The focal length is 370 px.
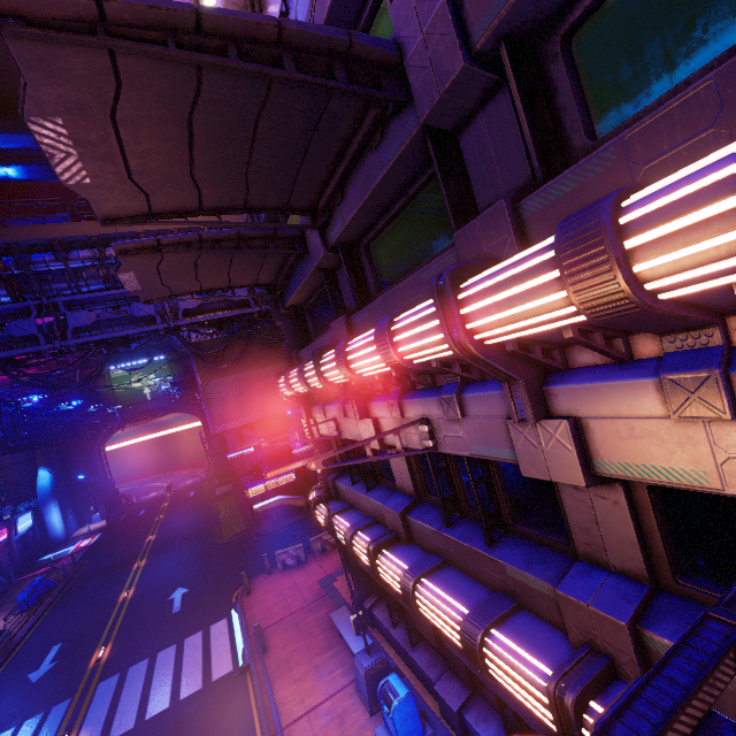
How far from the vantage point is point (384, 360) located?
18.1 feet

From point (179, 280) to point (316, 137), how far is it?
6361 mm

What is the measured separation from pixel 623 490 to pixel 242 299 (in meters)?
21.0

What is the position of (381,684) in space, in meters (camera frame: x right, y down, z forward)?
(0.33, 7.92, 9.20)

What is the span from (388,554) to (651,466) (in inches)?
243

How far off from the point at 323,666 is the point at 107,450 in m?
86.6

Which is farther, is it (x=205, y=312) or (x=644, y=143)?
(x=205, y=312)

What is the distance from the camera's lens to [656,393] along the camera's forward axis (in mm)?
3195

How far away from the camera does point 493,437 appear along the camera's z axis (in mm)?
5164

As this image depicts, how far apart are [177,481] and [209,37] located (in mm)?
67819

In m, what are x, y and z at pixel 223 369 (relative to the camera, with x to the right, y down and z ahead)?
(-9.39, 0.11, 23.94)

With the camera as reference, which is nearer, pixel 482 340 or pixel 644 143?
pixel 644 143

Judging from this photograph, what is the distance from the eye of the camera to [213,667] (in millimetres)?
13578

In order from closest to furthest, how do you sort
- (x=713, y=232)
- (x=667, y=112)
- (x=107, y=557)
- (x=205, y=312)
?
(x=713, y=232) → (x=667, y=112) → (x=205, y=312) → (x=107, y=557)

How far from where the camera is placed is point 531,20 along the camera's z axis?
11.9 ft

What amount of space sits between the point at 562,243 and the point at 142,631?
76.6 feet

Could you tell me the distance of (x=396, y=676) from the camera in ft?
30.4

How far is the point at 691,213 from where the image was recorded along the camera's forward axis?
6.72 ft

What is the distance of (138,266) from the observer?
8.64 meters

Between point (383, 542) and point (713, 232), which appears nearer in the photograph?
point (713, 232)

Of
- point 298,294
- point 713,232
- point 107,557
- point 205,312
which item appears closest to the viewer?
point 713,232

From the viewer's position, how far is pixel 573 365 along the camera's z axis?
4.00 metres

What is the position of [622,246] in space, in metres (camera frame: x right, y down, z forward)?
(1.65, -0.79, 2.38)
